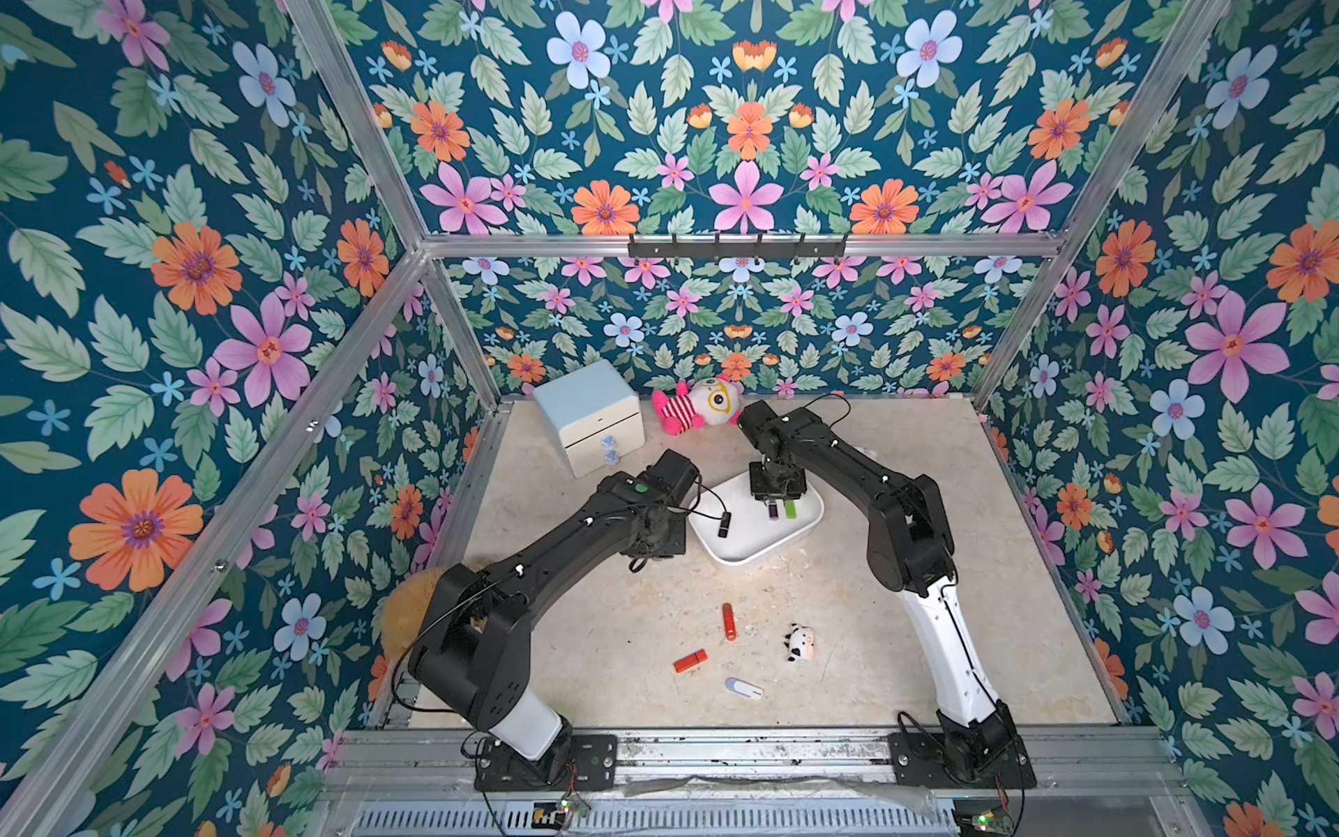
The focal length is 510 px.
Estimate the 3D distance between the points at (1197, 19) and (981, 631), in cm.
93.3
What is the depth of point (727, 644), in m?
0.86
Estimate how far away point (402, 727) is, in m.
0.80
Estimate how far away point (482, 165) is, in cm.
85.9
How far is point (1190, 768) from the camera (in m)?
0.73
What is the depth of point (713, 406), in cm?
111.8
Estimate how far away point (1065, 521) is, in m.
0.98
